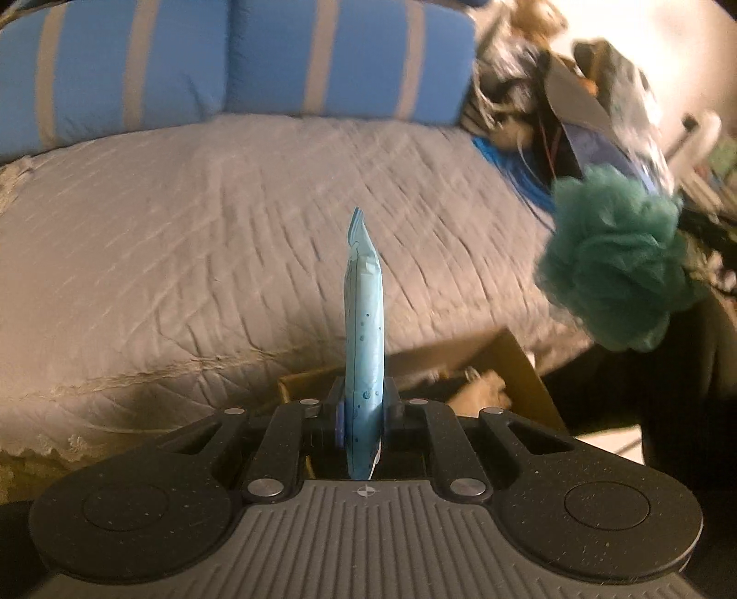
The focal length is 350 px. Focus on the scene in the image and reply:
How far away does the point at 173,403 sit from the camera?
296 mm

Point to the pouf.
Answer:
[613,258]

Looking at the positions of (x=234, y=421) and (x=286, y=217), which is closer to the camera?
(x=234, y=421)

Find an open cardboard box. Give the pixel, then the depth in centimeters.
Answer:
[521, 369], 33.2 centimeters

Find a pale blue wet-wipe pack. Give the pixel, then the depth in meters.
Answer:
(364, 332), 0.111 meters

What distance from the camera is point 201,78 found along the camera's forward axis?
0.49 meters

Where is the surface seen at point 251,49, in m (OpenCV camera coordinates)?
(-0.223, -0.498, 0.502)

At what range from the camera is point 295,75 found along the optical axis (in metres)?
0.56

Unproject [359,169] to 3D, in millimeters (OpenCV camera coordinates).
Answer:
(-11, -229, 547)

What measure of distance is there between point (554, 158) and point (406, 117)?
34.9cm

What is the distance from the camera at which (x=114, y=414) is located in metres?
0.26

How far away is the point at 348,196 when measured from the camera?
48.8cm

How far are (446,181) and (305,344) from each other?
40.9cm

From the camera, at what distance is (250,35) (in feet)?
1.58

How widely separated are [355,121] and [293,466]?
735 mm

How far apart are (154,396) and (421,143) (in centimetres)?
64.8

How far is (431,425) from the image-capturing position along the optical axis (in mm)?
82

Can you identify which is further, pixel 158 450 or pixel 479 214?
pixel 479 214

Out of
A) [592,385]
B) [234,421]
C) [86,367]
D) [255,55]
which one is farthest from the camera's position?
[255,55]

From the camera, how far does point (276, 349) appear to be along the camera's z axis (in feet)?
1.06
